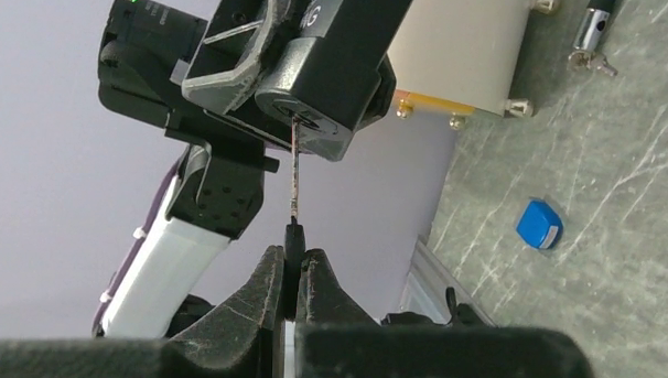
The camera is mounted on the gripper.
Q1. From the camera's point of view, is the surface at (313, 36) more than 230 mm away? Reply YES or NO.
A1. NO

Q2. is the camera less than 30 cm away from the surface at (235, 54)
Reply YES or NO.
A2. YES

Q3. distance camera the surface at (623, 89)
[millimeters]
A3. The camera is separated from the surface at (623, 89) by 466 mm.

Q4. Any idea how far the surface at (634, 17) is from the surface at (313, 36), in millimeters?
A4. Taking depth into account, the surface at (634, 17) and the surface at (313, 36) are 468 mm apart.

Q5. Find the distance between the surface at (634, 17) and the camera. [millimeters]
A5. The distance between the lens and the surface at (634, 17) is 467 mm.

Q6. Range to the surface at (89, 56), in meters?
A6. From the viewpoint of this photo, the surface at (89, 56) is 0.674 m away.

